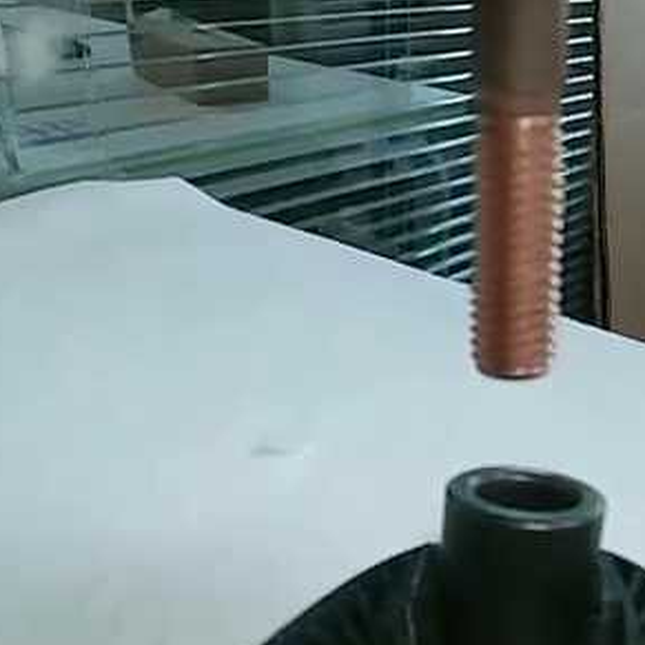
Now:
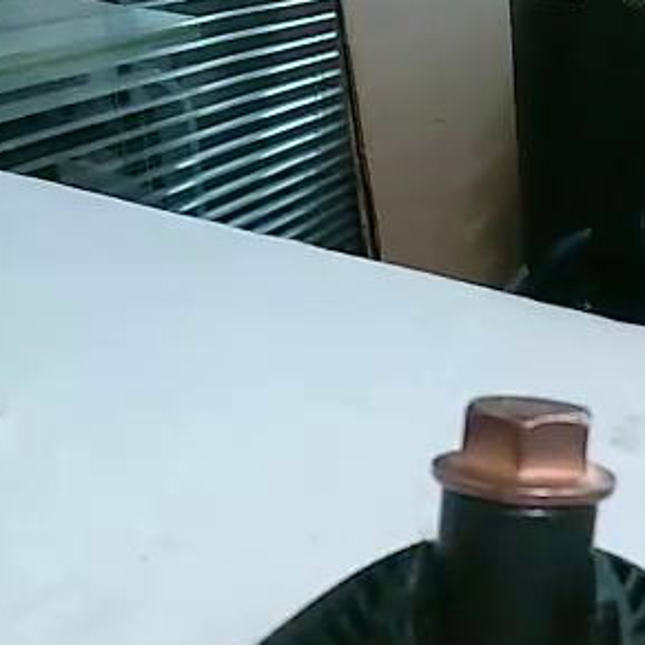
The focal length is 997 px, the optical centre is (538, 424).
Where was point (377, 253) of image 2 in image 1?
[607, 323]
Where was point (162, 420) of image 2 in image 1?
[426, 476]
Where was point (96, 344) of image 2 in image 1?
[369, 397]
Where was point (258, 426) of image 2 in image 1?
hidden
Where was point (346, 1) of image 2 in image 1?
[605, 83]
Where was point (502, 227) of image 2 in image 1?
out of view
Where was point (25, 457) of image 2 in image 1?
[305, 498]
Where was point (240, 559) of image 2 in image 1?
hidden
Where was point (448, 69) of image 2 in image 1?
out of view
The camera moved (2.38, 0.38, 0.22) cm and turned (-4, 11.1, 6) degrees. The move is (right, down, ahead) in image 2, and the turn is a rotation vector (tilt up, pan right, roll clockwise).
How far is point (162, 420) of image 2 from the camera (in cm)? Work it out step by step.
Same point in image 1: (426, 476)
Lens distortion: small
Without the rotation = (426, 476) rotated by (4, -11.1, -6) degrees = (227, 429)
Shift in x = 227 - 162 = 65 px
Pixels from centre = 227 - 538 = -311 px
Depth = (focal length * move right - pixels from centre * move ahead) / shift = (997 * 2.38 - (-311) * 0.22) / 65 = (2372.86 - (-68.42)) / 65 = 2441.28 / 65 = 37.6 cm
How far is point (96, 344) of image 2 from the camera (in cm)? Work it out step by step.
Same point in image 1: (369, 397)
Lens distortion: small
Without the rotation = (369, 397) rotated by (4, -11.1, -6) degrees = (154, 353)
Shift in x = 154 - 96 = 58 px
Pixels from centre = 154 - 538 = -384 px
Depth = (focal length * move right - pixels from centre * move ahead) / shift = (997 * 2.38 - (-384) * 0.22) / 58 = (2372.86 - (-84.48)) / 58 = 2457.34 / 58 = 42.4 cm
